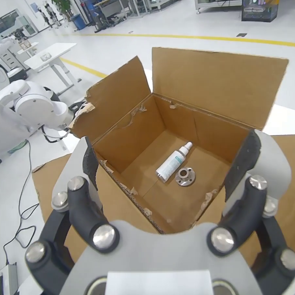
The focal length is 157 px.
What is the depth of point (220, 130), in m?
0.35
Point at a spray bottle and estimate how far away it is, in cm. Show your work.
Location: (172, 162)
Opposite edges: (159, 178), (191, 143)
Size in the image = sqrt((191 - 159)**2 + (178 - 143)**2) = 47 px
Real size ~ 13.7 cm
Depth = focal length * real size / size in the image = 157 * 13.7 / 47 = 45.8 cm
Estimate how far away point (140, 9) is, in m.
4.48
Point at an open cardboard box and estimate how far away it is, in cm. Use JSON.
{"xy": [218, 86], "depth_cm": 30.4}
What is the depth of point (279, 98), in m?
1.28
